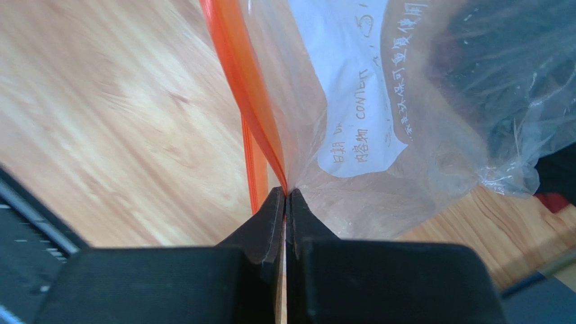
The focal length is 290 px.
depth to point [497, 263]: 319 millimeters
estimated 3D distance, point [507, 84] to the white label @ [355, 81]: 142 millimeters
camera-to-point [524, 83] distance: 261 millimeters
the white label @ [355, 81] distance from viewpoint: 258 millimeters
